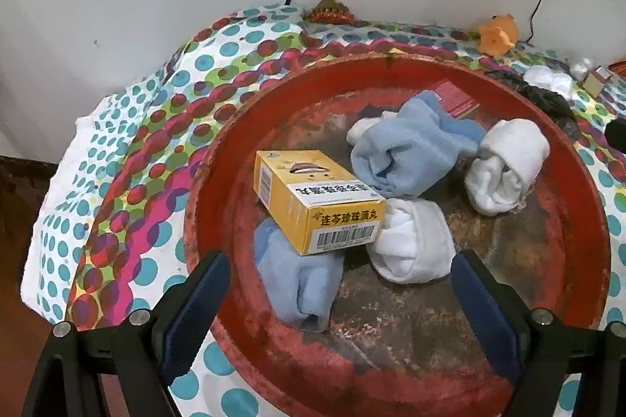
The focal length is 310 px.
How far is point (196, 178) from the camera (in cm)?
20.5
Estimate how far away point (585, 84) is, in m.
0.345
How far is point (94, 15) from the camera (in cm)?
41.2
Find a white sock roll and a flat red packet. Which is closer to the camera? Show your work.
White sock roll: pixel (415, 242), depth ≈ 17.4 cm
Flat red packet: pixel (457, 97), depth ≈ 24.9 cm
Depths: 17.4 < 24.9
Answer: white sock roll
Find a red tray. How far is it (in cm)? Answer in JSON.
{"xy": [588, 270], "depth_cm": 17.5}
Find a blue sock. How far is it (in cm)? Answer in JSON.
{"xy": [299, 285], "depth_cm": 15.3}
